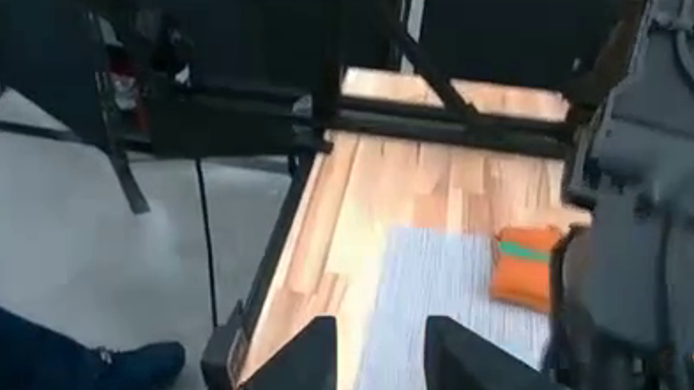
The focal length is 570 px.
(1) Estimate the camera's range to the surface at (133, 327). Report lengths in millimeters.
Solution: 1528 mm.
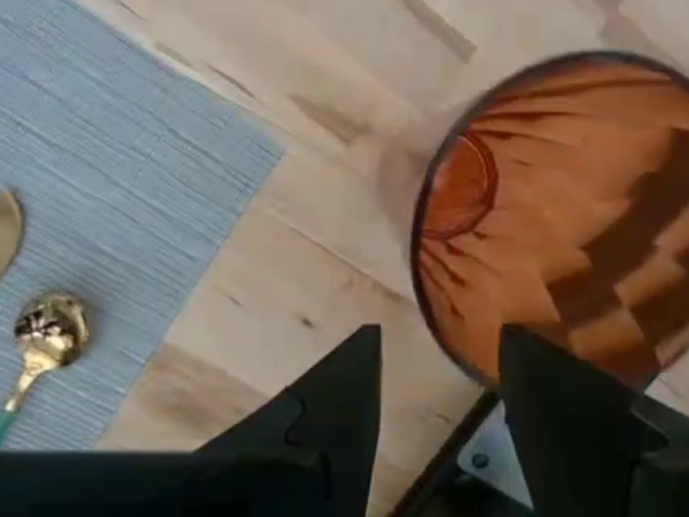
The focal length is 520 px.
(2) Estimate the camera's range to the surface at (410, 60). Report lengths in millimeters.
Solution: 261 mm.
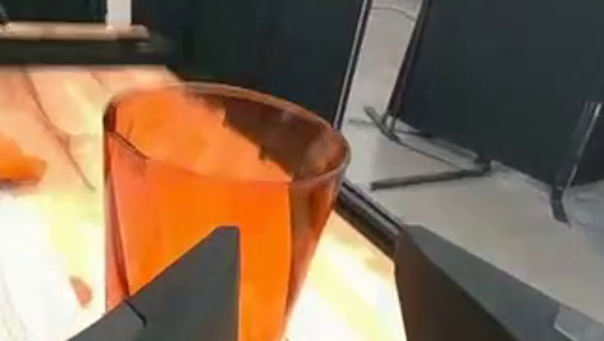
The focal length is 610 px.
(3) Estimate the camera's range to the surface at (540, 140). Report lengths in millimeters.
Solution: 2752 mm.
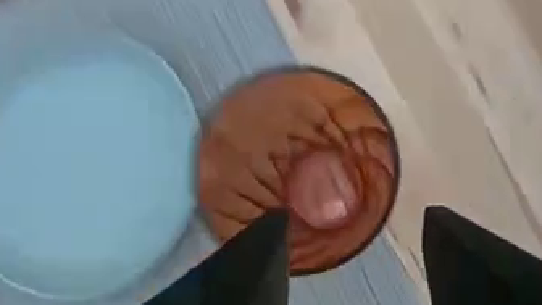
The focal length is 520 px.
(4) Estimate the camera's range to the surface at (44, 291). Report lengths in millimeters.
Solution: 387 mm.
